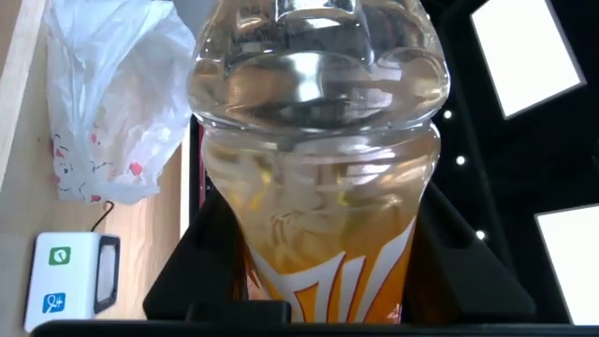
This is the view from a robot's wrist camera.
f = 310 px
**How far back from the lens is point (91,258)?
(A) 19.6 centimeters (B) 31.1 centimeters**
(B)

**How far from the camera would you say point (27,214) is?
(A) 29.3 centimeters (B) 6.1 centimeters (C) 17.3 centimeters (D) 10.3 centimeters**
(A)

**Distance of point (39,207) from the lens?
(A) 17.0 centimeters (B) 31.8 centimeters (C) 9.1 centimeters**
(B)

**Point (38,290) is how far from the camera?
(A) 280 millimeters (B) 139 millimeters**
(A)

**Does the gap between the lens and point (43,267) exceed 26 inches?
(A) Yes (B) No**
(B)

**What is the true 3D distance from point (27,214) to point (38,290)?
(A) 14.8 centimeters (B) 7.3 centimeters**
(B)

